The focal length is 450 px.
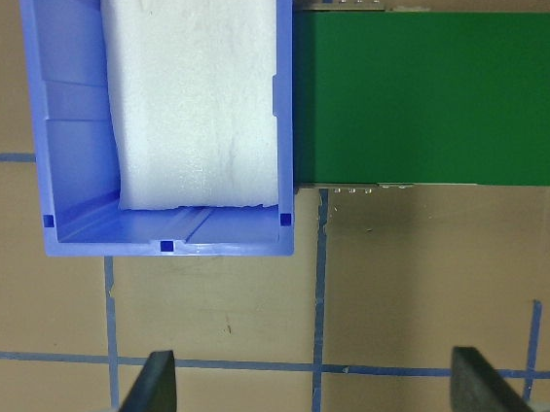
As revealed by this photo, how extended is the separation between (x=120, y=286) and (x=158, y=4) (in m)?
0.306

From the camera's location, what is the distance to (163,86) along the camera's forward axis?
1.435 ft

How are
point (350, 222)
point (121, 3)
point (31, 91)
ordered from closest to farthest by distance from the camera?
point (31, 91) → point (121, 3) → point (350, 222)

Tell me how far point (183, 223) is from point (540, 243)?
378 mm

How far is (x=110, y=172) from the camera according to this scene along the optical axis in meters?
0.454

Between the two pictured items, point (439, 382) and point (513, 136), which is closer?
point (513, 136)

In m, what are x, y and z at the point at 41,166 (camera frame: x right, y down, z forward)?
(-0.185, -0.031, 0.356)

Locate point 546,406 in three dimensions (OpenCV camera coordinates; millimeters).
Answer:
(313, 232, 522)

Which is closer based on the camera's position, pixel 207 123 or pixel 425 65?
pixel 425 65

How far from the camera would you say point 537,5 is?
440 mm

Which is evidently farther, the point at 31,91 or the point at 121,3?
the point at 121,3

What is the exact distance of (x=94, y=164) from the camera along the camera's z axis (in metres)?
0.424

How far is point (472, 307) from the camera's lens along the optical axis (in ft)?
1.656

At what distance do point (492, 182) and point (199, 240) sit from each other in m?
0.263

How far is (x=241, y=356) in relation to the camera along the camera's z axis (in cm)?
52.8

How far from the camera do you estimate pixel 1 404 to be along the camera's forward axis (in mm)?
557

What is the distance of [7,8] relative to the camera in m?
0.463

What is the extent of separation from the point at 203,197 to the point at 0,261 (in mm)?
262

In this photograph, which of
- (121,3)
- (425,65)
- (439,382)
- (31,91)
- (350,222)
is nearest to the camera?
(31,91)

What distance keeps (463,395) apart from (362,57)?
31.4 cm

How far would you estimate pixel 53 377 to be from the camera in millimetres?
546

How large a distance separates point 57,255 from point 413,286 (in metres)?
0.360

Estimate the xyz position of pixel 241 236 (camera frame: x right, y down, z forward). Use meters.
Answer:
(-0.028, 0.026, 0.381)
